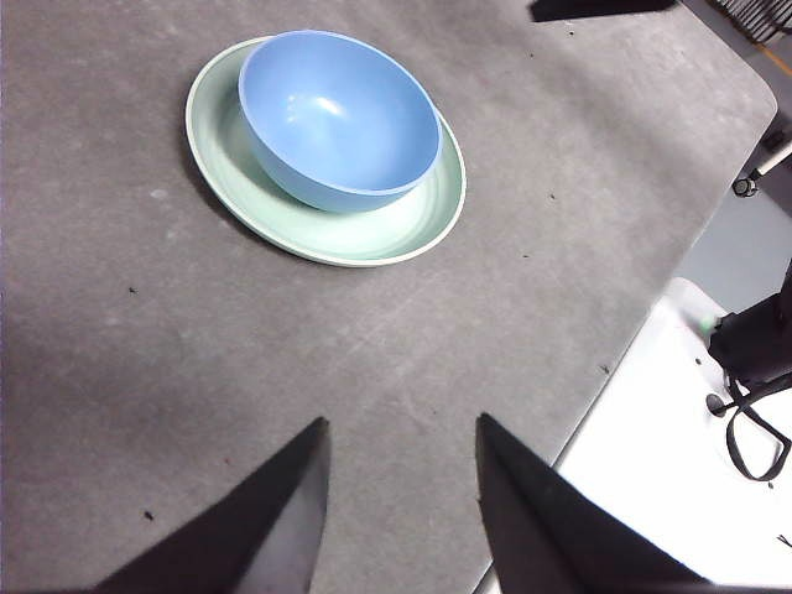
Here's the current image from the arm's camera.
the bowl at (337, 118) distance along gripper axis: 34.5 centimetres.
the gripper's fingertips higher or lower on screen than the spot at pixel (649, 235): Lower.
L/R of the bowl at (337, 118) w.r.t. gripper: Left.
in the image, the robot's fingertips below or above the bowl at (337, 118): Below.
